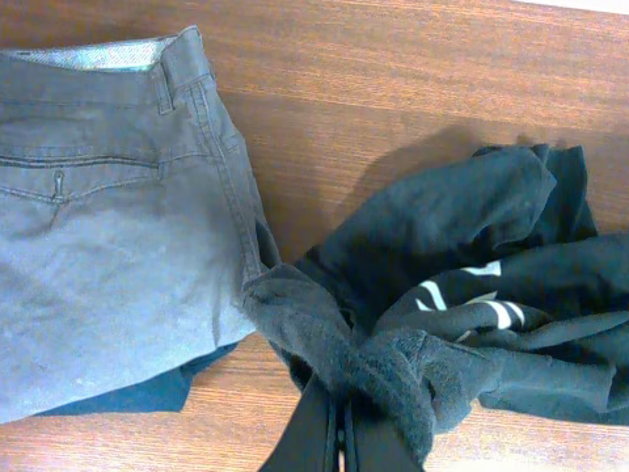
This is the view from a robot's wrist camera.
the surface at [464, 25] depth estimate ... 17.6 inches
less depth (the surface at [42, 159] vs the surface at [337, 175]) ... The surface at [42, 159]
farther of the surface at [366, 310] and the surface at [231, 42] ... The surface at [231, 42]
measured depth of the surface at [80, 215] ... 12.1 inches
the surface at [337, 175] / the surface at [42, 159] distance ... 9.3 inches
distance camera to the surface at [36, 51] ... 14.1 inches
